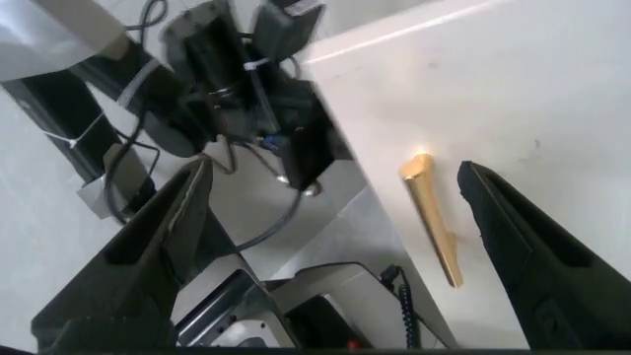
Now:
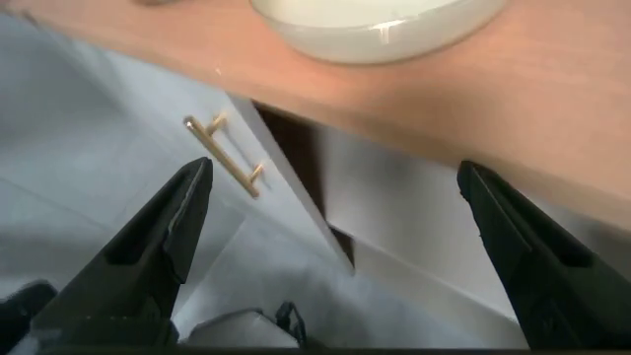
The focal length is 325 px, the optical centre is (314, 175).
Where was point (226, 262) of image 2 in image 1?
[363, 198]
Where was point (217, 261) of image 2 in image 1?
[354, 197]
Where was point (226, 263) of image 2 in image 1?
[363, 199]
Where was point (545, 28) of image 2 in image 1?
out of view
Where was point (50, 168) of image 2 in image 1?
hidden
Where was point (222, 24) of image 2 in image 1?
out of view
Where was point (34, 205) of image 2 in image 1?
hidden
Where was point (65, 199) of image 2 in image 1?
hidden
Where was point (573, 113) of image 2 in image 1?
out of view
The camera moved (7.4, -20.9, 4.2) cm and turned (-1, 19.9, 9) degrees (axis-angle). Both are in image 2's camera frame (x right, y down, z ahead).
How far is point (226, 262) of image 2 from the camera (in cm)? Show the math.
In image 1: (363, 198)
Lens distortion: small
Without the rotation = (363, 198) rotated by (1, -19.9, -9) degrees = (252, 193)
Parallax in y = 193 - 262 = -69 px
Pixels from centre = 193 - 175 = 18 px
Depth = (focal length * move down - pixels from centre * move ahead) / parallax = (325 * (-20.9) - 18 * 4.2) / (-69) = (-6792.5 - 75.6) / (-69) = -6868.1 / (-69) = 99.5 cm
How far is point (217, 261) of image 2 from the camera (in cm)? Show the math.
In image 1: (354, 197)
Lens distortion: small
Without the rotation = (354, 197) rotated by (1, -19.9, -9) degrees = (243, 194)
Parallax in y = 194 - 261 = -67 px
Pixels from centre = 194 - 175 = 19 px
Depth = (focal length * move down - pixels from centre * move ahead) / parallax = (325 * (-20.9) - 19 * 4.2) / (-67) = (-6792.5 - 79.8) / (-67) = -6872.3 / (-67) = 102.6 cm
